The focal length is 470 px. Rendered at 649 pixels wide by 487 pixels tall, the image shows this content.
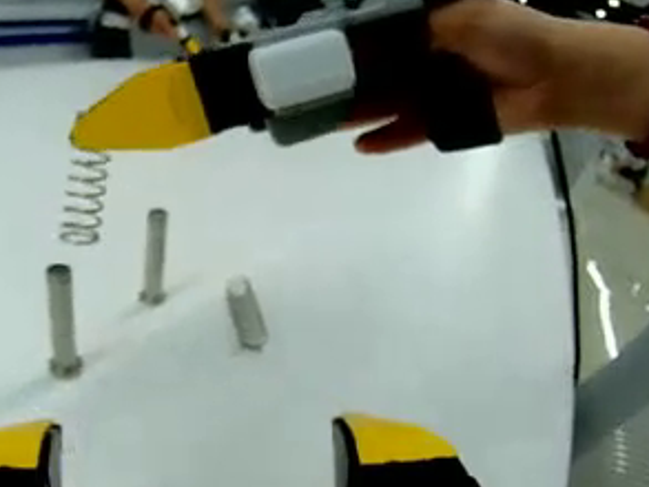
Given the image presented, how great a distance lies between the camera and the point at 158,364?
0.222 metres

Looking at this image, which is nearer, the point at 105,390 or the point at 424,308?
the point at 105,390

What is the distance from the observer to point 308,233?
15.73 inches

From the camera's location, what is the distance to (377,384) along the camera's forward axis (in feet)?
0.818

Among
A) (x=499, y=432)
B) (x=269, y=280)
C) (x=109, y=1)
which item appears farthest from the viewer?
(x=109, y=1)

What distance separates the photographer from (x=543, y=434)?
0.234m

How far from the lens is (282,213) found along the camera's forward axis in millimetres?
424

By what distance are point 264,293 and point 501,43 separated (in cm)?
20.8

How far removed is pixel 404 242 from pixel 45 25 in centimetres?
241.2

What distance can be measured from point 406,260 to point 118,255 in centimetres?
23.0

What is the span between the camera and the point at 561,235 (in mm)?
547

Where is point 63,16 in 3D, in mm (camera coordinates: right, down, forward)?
(-1347, -1236, 2021)

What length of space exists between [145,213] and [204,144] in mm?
231

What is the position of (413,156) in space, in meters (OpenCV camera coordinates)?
(0.144, -0.133, 0.730)

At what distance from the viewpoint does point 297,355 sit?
0.256 metres

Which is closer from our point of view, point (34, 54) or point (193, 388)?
point (193, 388)

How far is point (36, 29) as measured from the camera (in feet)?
6.261

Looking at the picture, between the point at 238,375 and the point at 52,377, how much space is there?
9.3cm

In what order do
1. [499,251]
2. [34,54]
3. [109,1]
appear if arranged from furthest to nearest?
[34,54] > [109,1] > [499,251]

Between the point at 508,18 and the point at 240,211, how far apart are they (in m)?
0.296

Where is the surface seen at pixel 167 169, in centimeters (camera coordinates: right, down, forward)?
(-16.4, -7.8, 47.0)

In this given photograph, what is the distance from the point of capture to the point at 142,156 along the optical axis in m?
0.489

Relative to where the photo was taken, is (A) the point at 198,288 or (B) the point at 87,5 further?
(B) the point at 87,5
